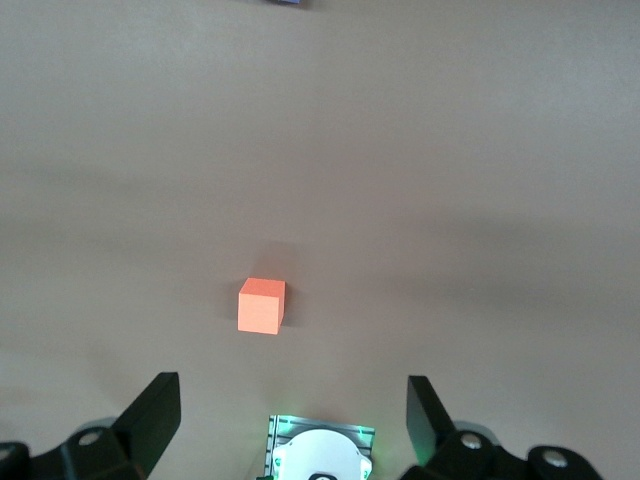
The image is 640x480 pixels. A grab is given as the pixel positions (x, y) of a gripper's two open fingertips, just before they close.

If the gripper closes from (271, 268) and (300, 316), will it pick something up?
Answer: No

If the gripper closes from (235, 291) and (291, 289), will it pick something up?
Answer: Yes

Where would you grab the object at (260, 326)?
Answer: [[236, 301], [288, 307]]

